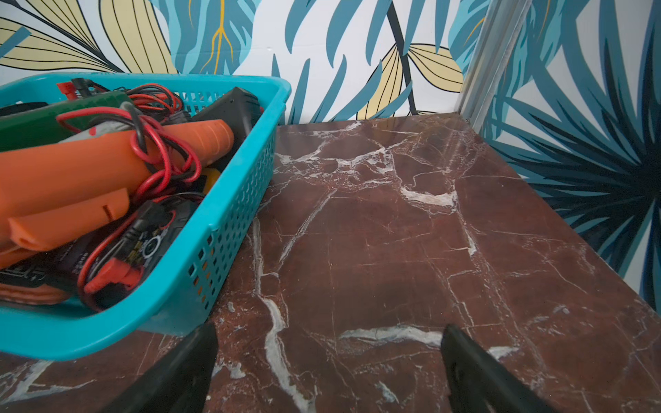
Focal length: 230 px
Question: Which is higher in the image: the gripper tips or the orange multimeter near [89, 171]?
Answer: The orange multimeter near [89, 171]

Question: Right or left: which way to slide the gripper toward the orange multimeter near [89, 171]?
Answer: left

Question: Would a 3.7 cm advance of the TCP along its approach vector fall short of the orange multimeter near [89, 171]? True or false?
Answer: True

